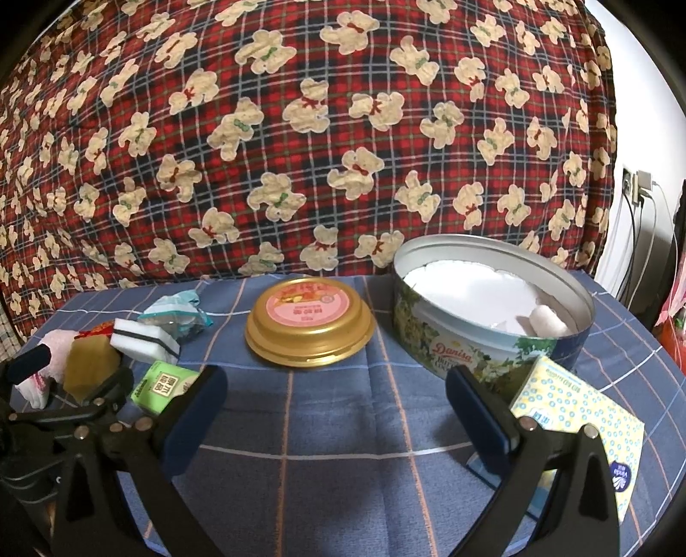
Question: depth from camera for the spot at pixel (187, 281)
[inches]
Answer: 15.4

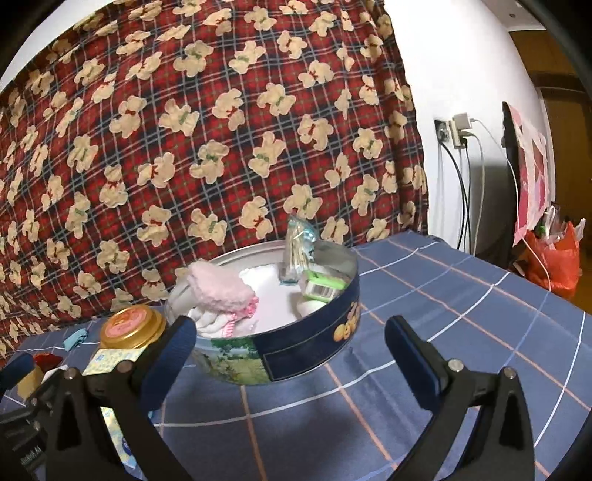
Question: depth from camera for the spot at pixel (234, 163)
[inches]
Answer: 14.8

